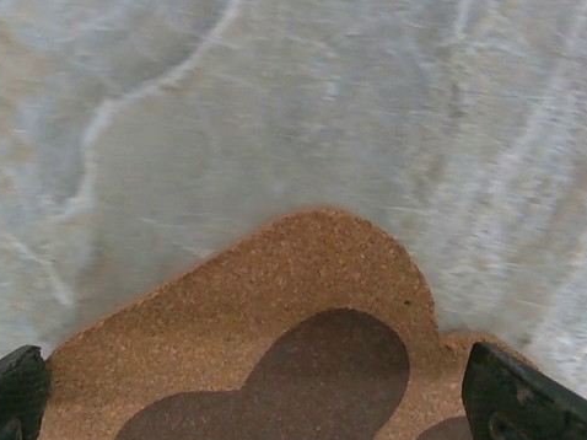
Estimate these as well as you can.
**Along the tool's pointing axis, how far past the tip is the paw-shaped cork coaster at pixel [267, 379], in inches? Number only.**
0.3

